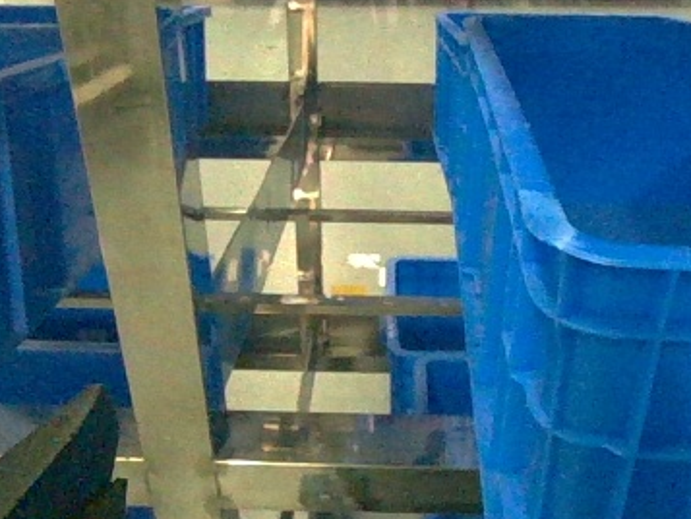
Is the shelf seen at (115, 221) more distant from the camera than 20 cm? Reply YES or NO.
Answer: YES.
How far back from the lens is the point at (53, 518)?
Answer: 8.5 cm.
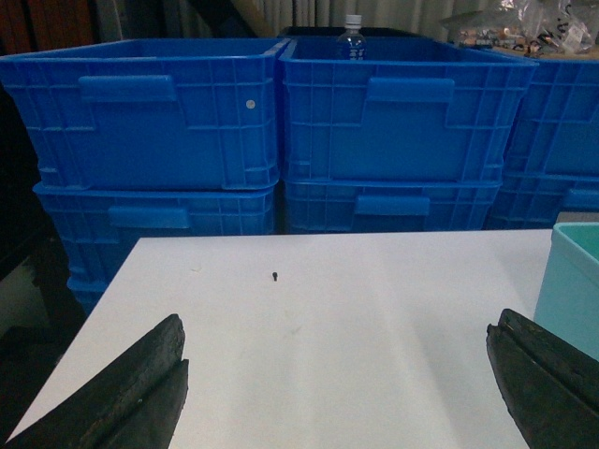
Is the bare white table seen at (328, 318) more distant from the camera than 20 cm? Reply YES or NO.
Answer: YES.
How far back from the lens is the point at (290, 69)?
Answer: 45.2 cm.
